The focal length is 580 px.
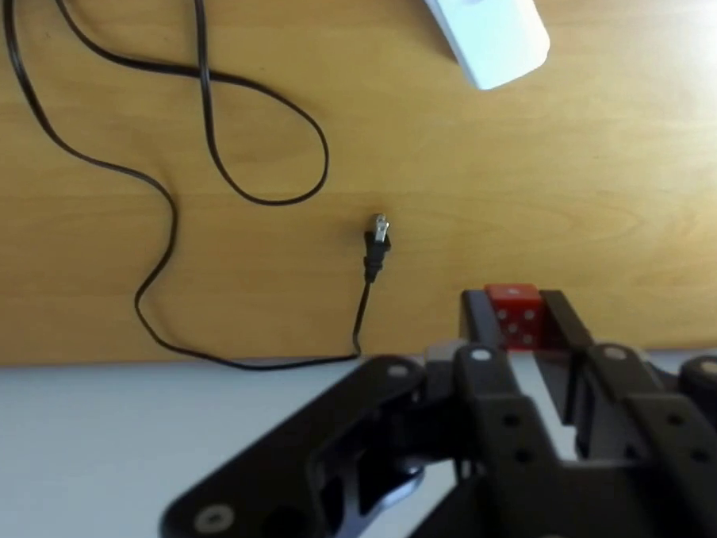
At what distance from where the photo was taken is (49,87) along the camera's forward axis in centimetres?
35.5

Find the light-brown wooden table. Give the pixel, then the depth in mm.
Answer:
[603,175], 397 mm

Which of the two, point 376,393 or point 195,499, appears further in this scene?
point 376,393

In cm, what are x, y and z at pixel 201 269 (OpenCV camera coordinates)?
(-12.6, 0.0, 48.3)

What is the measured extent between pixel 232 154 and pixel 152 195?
0.242 ft

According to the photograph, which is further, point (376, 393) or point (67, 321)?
point (67, 321)

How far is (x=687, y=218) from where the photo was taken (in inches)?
16.87

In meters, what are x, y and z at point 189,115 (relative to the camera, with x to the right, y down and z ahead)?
(-0.103, -0.095, 0.367)

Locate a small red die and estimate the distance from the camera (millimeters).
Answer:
(519, 317), 155 millimeters

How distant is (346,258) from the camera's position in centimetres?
46.9

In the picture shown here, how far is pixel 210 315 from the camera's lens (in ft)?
1.75

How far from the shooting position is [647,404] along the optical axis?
3.82 inches

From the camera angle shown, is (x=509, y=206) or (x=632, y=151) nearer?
(x=632, y=151)

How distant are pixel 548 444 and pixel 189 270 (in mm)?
430

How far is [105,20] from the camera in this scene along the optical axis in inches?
12.65

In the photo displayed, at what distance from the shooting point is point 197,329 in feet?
1.81

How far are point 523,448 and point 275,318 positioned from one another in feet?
1.51

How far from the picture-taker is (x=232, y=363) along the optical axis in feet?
1.95

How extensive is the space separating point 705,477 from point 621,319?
494 mm
